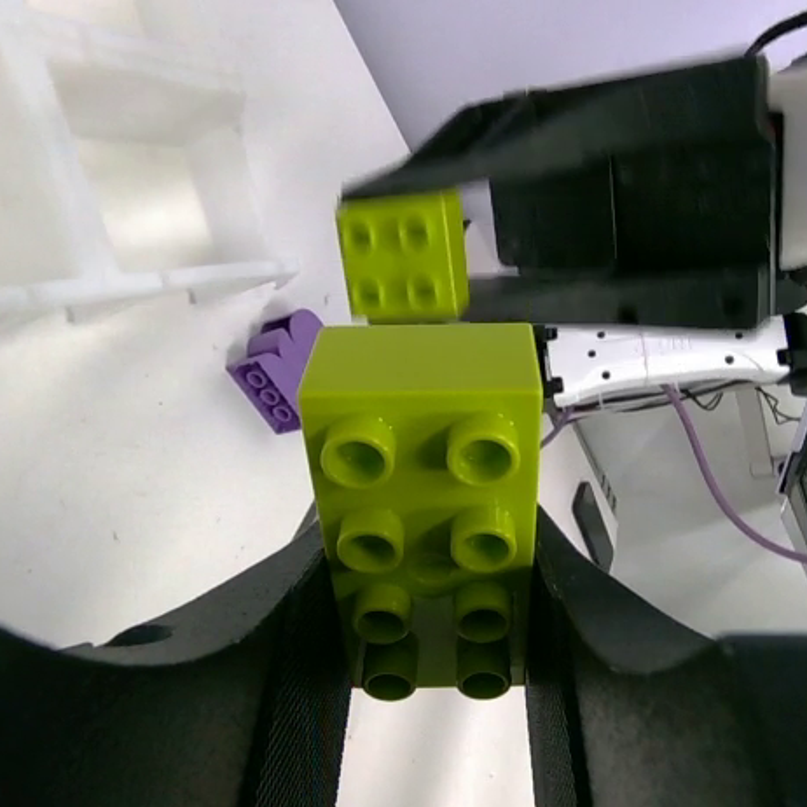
Answer up or down. In the frame, which way is the long lime green brick @ (421,414) from the lime green lego @ (402,243)?
Down

Is the long lime green brick @ (421,414) narrow enough to fit between gripper fingers that open to 2 cm? Write 1 for yes and 0 for no.
0

Versus the lime green lego @ (402,243), is the long lime green brick @ (421,414) closer or farther in camera depth?
Closer

